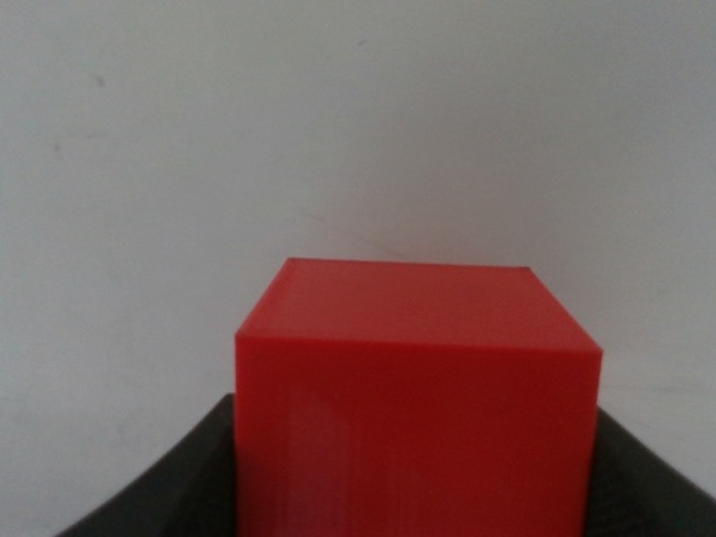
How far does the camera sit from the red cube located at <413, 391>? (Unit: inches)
about 3.7 inches
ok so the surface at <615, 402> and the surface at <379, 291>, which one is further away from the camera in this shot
the surface at <615, 402>
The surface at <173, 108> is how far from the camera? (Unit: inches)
about 6.5 inches
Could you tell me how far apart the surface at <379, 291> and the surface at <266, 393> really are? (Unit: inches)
about 1.5 inches
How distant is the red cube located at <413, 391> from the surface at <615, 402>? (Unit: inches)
about 3.8 inches
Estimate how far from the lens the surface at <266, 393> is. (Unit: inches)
about 3.8 inches
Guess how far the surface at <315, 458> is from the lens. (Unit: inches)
about 3.8 inches
